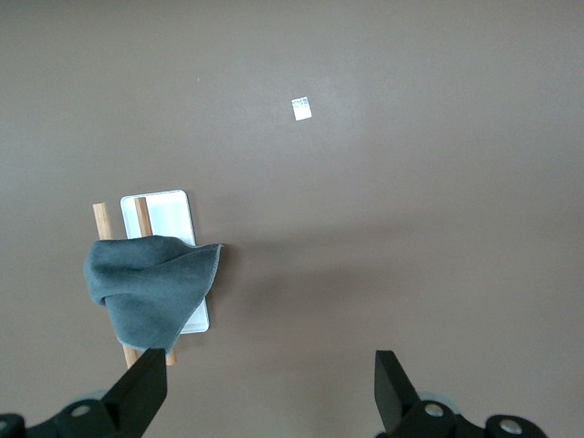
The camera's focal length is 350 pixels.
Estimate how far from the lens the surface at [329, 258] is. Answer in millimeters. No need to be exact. 572 mm.
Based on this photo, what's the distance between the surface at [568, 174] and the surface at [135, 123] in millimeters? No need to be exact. 673 mm.
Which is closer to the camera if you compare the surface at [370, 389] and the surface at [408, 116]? The surface at [408, 116].
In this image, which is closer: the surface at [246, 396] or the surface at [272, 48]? The surface at [272, 48].
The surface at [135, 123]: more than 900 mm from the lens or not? Nope.
